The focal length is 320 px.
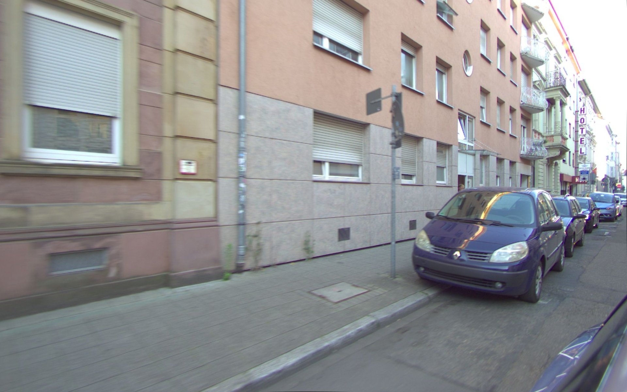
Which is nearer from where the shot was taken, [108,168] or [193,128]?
[108,168]

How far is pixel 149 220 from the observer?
14.7 ft

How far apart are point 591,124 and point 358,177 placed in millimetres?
46545

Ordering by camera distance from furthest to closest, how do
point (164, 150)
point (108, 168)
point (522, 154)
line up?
point (522, 154), point (164, 150), point (108, 168)

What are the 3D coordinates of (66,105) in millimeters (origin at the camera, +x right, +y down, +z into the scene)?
(-3043, -1042, 4059)

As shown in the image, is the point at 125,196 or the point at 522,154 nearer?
the point at 125,196

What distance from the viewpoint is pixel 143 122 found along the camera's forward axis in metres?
4.52

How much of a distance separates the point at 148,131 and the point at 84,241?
5.28 feet

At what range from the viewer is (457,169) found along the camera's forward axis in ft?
38.5

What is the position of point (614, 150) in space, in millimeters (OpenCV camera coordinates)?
(68901, -8988, 73131)

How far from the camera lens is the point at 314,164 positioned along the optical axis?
7.19 m

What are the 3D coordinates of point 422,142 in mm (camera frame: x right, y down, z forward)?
(3516, -1484, 10116)

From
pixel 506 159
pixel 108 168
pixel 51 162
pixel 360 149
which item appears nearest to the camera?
pixel 51 162

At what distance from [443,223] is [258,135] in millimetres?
3428

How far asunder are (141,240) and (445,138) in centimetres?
987

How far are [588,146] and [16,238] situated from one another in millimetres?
51512

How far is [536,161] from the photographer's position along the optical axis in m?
22.1

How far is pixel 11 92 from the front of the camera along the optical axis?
3.56m

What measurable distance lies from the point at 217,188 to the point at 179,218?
31.7 inches

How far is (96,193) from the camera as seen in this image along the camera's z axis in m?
4.14

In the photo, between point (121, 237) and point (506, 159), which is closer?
point (121, 237)

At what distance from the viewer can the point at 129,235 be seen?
4297 mm

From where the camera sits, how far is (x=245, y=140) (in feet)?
18.3
